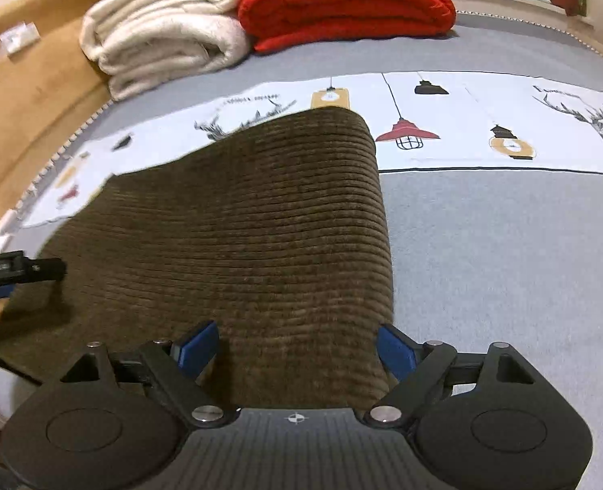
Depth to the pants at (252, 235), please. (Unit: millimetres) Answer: Maybe 230 millimetres.
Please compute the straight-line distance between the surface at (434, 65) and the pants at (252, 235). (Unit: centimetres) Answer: 55.2 centimetres
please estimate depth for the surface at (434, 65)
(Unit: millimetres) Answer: Maybe 502 millimetres.
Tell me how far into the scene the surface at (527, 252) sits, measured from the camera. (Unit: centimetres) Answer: It's about 21.0 centimetres away.
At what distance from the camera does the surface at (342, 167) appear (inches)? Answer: The depth is 9.1 inches.
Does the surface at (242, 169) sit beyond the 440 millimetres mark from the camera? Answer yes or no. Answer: No
